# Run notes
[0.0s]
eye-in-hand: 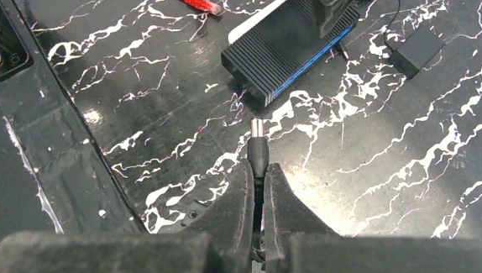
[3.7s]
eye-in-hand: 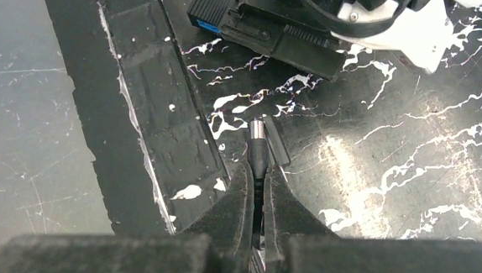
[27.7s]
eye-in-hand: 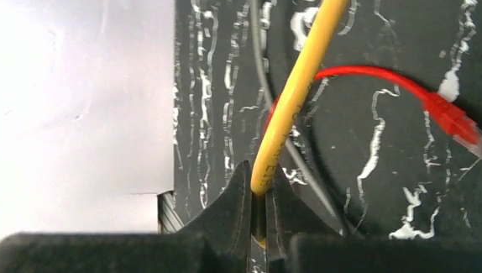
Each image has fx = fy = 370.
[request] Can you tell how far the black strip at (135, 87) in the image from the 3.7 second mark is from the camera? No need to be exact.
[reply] 39 centimeters.
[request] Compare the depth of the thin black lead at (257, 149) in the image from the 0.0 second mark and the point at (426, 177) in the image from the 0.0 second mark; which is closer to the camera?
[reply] The thin black lead at (257, 149) in the image from the 0.0 second mark.
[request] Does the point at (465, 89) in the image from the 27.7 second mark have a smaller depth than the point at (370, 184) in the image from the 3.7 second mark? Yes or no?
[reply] Yes.
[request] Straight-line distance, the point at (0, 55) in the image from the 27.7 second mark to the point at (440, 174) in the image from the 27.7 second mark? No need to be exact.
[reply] 48 centimeters.
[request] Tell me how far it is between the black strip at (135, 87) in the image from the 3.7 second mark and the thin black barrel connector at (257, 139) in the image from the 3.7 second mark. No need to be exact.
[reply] 28 centimeters.
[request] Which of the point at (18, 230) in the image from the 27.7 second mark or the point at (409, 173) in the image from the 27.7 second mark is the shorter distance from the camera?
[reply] The point at (409, 173) in the image from the 27.7 second mark.
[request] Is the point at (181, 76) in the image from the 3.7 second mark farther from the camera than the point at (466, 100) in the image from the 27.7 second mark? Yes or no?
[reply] Yes.
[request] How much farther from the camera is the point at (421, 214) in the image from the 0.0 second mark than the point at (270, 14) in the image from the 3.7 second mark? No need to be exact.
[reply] 9 centimeters.
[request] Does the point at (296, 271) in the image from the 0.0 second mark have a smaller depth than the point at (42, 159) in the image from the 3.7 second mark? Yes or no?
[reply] Yes.
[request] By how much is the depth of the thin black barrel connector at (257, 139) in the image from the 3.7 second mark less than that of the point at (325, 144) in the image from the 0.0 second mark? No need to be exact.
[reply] 24 centimeters.
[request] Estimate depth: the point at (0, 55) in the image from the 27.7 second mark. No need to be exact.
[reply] 44 centimeters.
